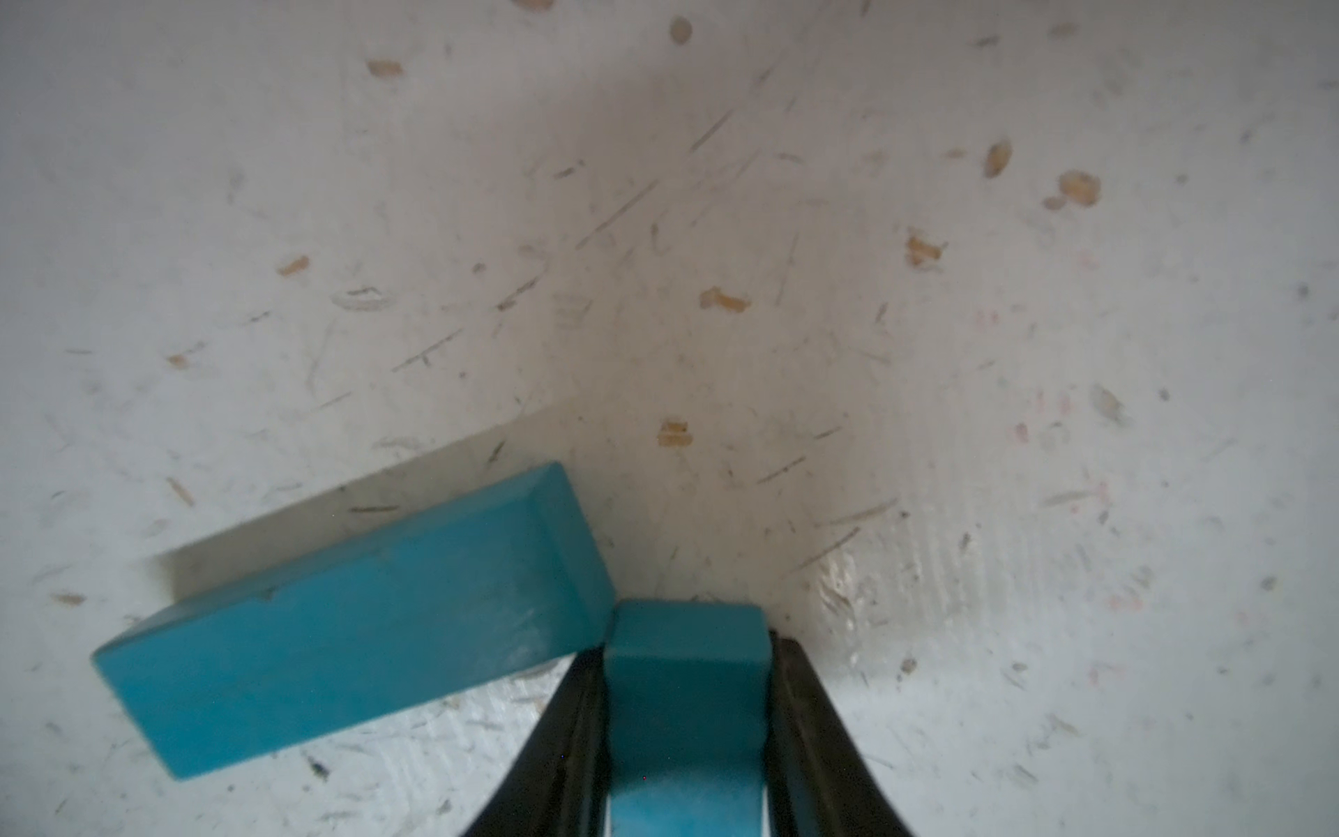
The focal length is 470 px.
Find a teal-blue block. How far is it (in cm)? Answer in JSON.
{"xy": [471, 591], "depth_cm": 7.7}
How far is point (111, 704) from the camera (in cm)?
9.7
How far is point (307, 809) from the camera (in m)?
0.102
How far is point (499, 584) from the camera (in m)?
0.076
